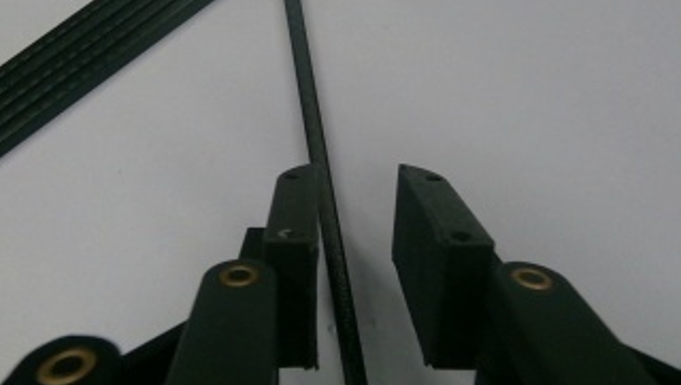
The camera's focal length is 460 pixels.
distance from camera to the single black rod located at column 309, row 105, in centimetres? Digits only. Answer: 14.4
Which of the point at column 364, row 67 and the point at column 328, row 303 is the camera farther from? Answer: point at column 364, row 67
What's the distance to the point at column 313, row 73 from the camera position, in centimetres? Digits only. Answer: 15.1
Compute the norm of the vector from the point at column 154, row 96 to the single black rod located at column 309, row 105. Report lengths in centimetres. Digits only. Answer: 5.2
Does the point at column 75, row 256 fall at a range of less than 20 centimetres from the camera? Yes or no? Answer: Yes.
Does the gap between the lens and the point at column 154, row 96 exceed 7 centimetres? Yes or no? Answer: Yes.
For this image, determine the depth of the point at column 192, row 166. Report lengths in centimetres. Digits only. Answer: 13.6
